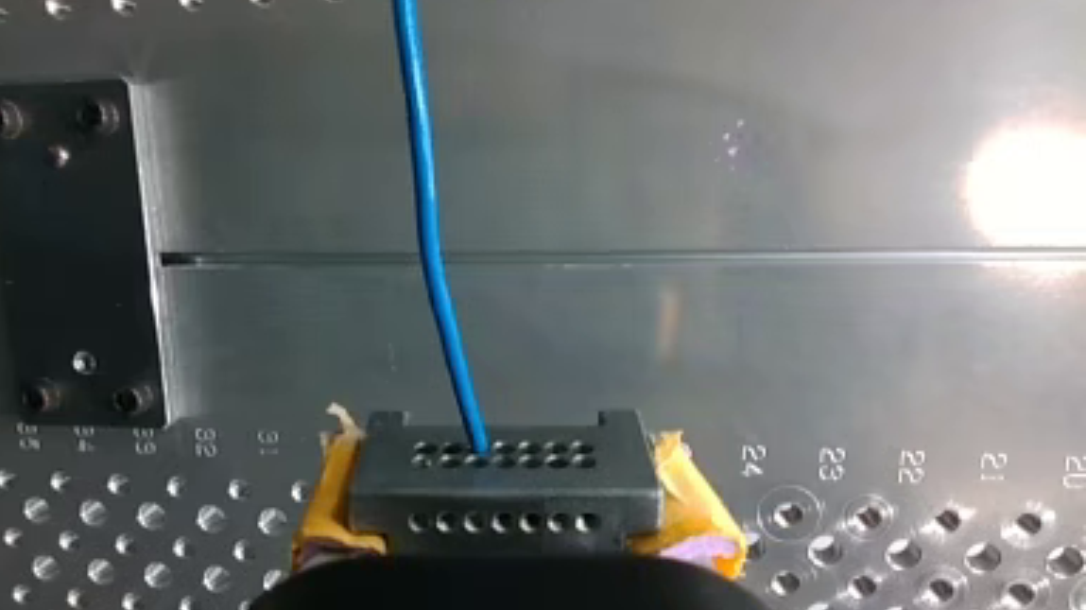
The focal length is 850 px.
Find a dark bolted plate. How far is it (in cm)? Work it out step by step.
Location: (69, 248)
Edges: (55, 82), (85, 424)
Size in the image = √((85 − 55)² + (424 − 82)²) = 343 px
True size ≈ 9.9 cm
Distance = focal length × true size ÷ size in the image = 850 × 9.9 ÷ 343 = 24.5 cm
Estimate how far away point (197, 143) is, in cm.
23.9
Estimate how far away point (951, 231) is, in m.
0.21
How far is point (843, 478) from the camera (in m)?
0.23
